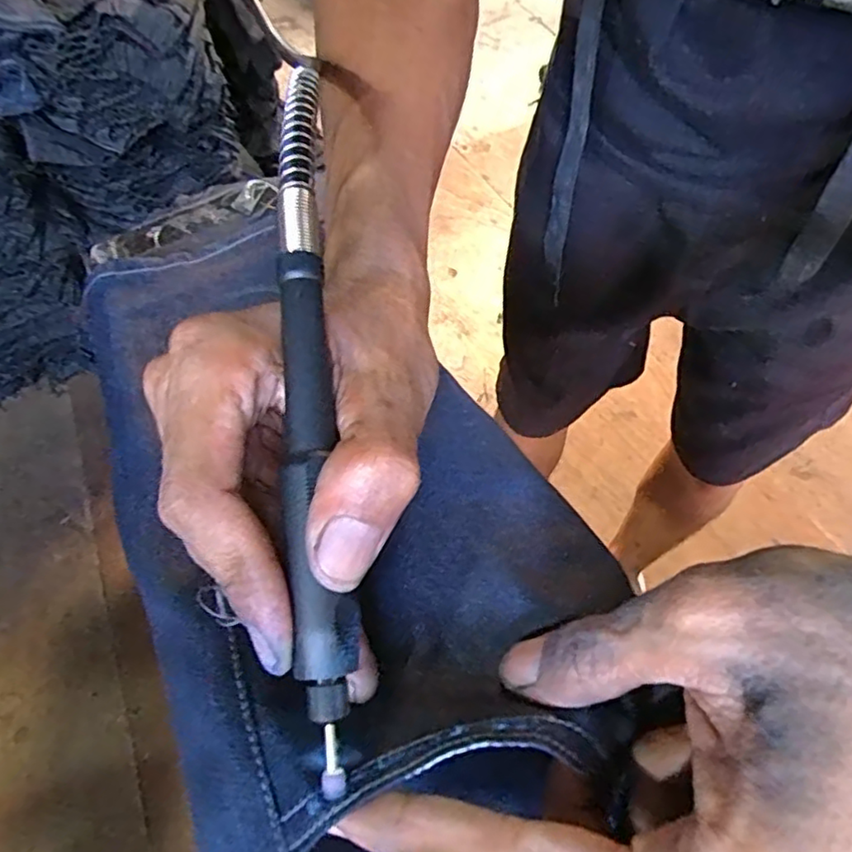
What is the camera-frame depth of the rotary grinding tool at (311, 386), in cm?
18.6
